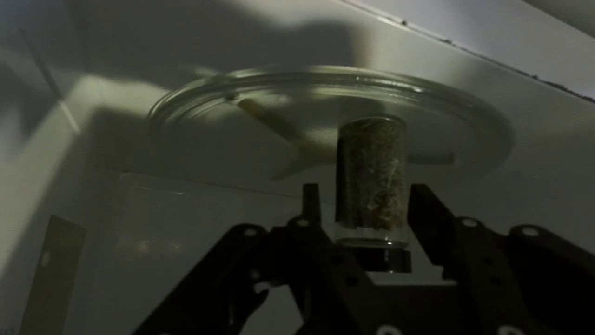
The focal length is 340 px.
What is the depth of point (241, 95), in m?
0.196
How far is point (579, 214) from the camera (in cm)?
27.3
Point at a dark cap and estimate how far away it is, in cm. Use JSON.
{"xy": [386, 260], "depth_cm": 19.0}
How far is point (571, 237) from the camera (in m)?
0.276
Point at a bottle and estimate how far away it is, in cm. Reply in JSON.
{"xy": [372, 181], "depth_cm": 20.7}
